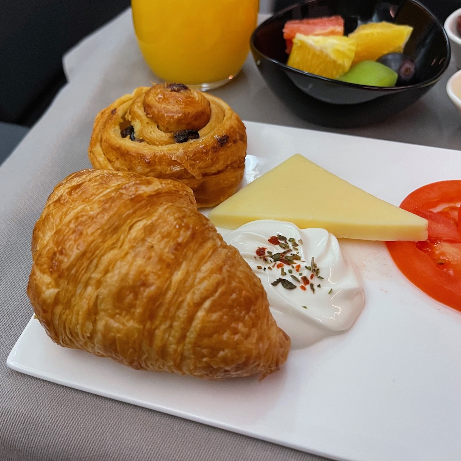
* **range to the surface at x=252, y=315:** 17 centimetres.
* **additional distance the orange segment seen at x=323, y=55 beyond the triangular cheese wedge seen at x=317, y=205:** 4 centimetres.
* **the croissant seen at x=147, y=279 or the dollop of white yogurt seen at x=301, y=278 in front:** The croissant.
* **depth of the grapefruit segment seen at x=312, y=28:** 28 centimetres.
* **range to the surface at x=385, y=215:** 21 centimetres.
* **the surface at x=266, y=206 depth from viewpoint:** 22 centimetres.
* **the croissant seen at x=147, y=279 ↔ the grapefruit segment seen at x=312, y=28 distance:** 18 centimetres.
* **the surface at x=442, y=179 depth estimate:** 23 centimetres.
